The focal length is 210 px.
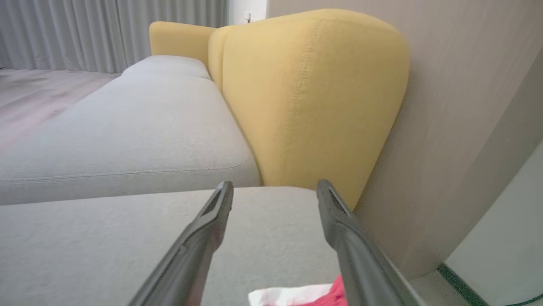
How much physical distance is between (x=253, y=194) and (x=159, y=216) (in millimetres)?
148

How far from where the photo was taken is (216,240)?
0.276 ft

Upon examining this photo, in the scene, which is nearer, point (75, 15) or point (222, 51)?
point (222, 51)

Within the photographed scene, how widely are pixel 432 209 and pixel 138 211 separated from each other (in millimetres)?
593

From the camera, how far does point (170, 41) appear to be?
2.17m

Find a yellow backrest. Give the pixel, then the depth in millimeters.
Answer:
[306,98], 420 millimeters

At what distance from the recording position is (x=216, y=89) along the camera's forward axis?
44.31 inches

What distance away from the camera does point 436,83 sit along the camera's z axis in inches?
17.57

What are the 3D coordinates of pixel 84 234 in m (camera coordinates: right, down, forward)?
(-0.218, 0.074, 0.235)

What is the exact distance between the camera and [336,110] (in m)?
0.44

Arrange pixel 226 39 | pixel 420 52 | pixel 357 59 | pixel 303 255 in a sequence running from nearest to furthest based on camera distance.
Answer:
pixel 303 255, pixel 357 59, pixel 420 52, pixel 226 39

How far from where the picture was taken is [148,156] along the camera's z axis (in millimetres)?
452

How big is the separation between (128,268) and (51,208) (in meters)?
0.17

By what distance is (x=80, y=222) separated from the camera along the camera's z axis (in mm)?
251

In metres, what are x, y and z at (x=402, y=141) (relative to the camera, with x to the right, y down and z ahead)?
(0.333, -0.074, 0.530)

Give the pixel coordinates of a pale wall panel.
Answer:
(457,106)

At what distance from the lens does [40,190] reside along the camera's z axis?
1.220 feet

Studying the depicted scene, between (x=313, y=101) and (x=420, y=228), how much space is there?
0.41 m

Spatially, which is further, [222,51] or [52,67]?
[52,67]
